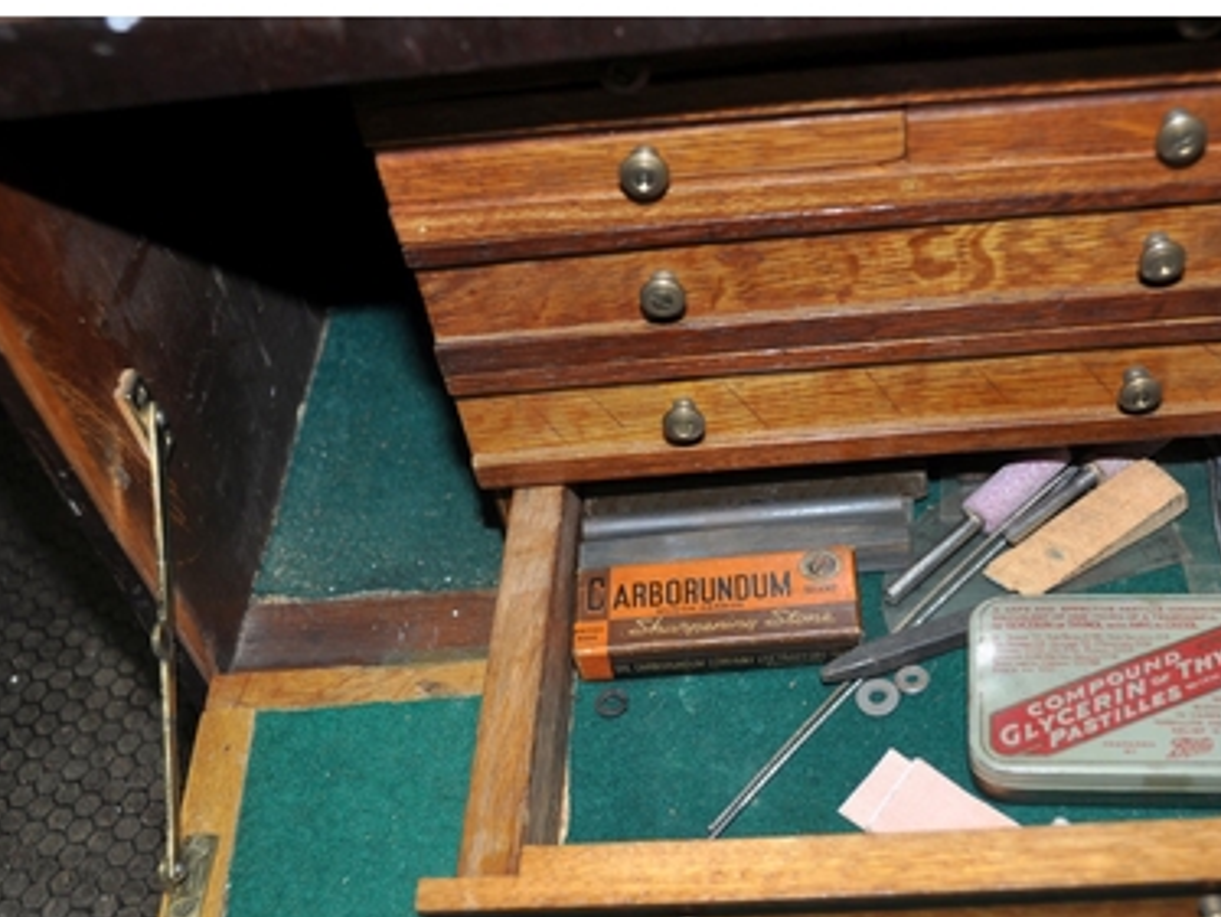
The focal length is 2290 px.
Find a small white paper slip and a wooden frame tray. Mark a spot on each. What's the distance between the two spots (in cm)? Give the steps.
Small white paper slip: pixel (915, 801), depth ≈ 57.0 cm
Wooden frame tray: pixel (958, 872), depth ≈ 50.4 cm
Gap across the image ≈ 1.0 cm
Depth gap = 57.0 - 50.4 = 6.6 cm
Straight-line distance = √(gap across the image² + depth gap²) = √(1.0² + 6.6²) = 6.7 cm
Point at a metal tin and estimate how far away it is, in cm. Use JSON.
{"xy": [1144, 699], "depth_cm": 54.9}
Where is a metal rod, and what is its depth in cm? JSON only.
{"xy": [168, 621], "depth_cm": 57.5}
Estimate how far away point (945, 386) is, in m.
0.556
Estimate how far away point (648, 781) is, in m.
0.582
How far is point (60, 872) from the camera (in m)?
0.611
